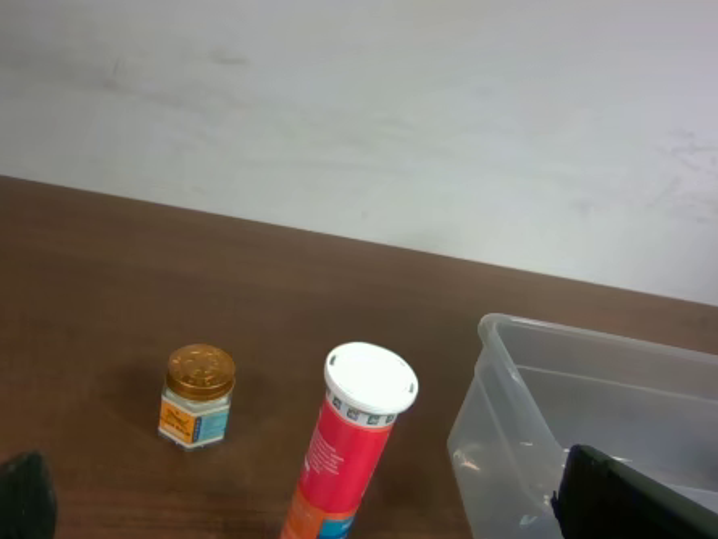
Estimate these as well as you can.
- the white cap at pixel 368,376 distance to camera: 18.1 cm
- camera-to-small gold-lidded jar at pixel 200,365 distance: 30.0 cm
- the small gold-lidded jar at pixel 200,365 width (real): 3.9 cm
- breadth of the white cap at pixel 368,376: 3.2 cm
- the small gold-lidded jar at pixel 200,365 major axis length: 6.1 cm
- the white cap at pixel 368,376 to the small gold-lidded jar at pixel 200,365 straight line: 14.5 cm
